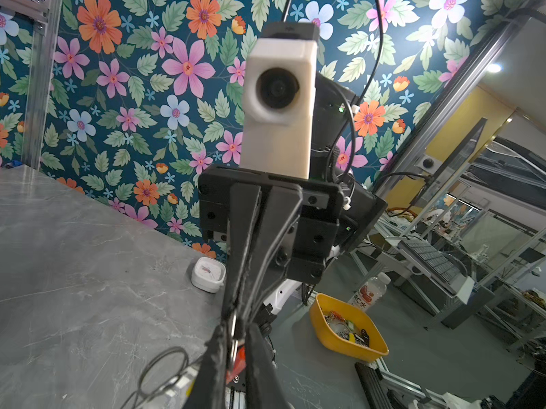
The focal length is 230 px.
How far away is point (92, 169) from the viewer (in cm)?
67.4

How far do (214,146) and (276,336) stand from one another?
544 mm

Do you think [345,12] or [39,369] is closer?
[39,369]

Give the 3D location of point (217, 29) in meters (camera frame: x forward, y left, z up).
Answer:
(0.576, 0.145, 0.421)

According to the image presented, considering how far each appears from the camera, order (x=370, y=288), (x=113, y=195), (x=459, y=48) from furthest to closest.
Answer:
(x=370, y=288) → (x=113, y=195) → (x=459, y=48)

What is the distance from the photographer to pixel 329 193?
16.9 centimetres

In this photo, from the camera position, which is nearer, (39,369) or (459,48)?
(39,369)

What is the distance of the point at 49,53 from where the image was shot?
1.777 ft

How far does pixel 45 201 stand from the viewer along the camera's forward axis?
0.535 metres

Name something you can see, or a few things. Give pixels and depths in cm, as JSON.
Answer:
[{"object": "yellow bin", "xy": [345, 327], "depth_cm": 82.3}]

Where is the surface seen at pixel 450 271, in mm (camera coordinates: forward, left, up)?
(716, -481, -174)

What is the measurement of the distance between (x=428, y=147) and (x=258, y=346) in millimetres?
781

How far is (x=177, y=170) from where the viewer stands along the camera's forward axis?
70.2 centimetres

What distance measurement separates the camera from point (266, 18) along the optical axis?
1.902 feet

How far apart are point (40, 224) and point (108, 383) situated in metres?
0.398

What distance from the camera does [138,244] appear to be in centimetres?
60.9

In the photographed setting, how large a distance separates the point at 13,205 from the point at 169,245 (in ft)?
1.280

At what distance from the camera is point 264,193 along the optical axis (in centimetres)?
15.3
